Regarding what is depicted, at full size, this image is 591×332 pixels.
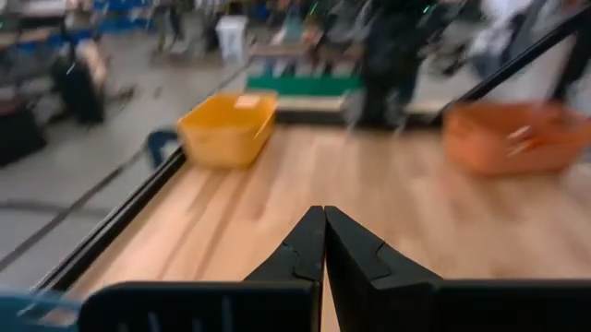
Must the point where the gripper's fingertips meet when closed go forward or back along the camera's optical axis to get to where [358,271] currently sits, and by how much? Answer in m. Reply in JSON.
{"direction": "back", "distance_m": 0.045}

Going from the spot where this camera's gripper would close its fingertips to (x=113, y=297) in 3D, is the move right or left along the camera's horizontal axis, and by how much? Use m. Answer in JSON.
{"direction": "left", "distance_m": 0.032}

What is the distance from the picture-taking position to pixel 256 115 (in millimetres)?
658

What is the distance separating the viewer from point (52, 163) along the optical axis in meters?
2.337

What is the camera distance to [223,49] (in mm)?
5056

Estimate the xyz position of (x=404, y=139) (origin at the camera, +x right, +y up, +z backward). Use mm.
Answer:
(223, 60, -621)

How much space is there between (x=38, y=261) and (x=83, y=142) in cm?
153.3

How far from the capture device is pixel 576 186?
1.509 feet

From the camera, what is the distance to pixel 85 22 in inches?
150.00

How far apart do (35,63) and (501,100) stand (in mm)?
4010

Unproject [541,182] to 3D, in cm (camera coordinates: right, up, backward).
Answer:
(39.2, -2.2, -47.5)

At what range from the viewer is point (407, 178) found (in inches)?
19.58

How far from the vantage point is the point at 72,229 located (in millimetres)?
1654

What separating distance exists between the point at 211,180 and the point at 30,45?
382.3cm

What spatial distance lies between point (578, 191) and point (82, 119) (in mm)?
3741

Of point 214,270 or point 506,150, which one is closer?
point 214,270

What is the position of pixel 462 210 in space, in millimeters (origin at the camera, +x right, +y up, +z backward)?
(234, -60, -422)

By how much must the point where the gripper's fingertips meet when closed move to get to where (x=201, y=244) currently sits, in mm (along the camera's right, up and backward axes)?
(-132, -78, -271)

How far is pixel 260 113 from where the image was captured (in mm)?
657

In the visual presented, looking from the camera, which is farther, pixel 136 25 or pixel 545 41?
pixel 136 25

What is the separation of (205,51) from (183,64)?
0.471 metres

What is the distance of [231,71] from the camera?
15.477 feet

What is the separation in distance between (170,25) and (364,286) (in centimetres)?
602.5

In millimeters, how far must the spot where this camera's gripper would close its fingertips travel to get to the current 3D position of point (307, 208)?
331

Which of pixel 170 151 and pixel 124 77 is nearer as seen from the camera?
pixel 170 151

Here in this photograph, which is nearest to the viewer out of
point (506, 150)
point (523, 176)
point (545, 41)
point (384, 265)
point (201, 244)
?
point (384, 265)

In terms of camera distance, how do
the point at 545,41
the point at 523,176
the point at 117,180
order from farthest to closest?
the point at 117,180 → the point at 545,41 → the point at 523,176
